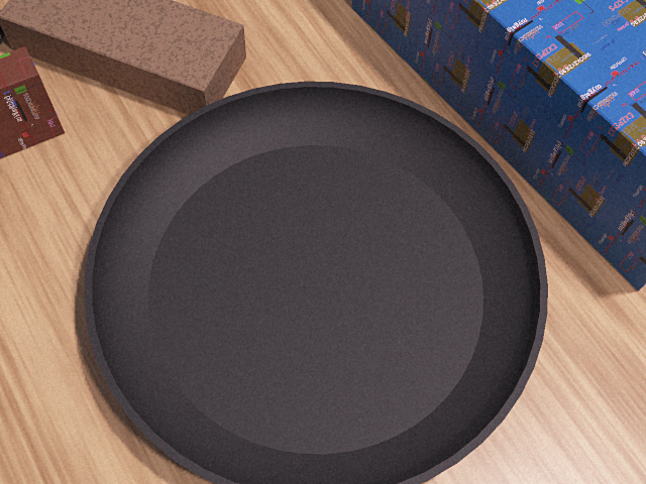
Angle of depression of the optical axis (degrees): 63
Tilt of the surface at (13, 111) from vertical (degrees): 0
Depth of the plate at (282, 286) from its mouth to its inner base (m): 0.024
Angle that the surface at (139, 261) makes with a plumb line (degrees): 63
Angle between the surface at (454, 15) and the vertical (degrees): 0
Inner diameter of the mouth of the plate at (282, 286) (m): 0.230
